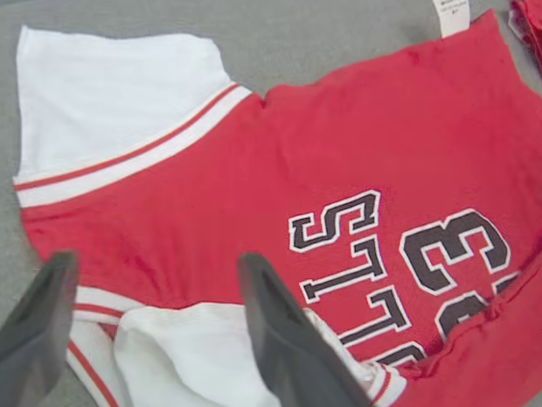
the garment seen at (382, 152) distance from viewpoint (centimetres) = 32
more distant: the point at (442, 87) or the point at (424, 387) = point at (442, 87)
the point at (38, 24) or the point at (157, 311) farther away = point at (38, 24)
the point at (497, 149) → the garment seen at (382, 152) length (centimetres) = 10
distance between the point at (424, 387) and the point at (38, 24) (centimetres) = 34
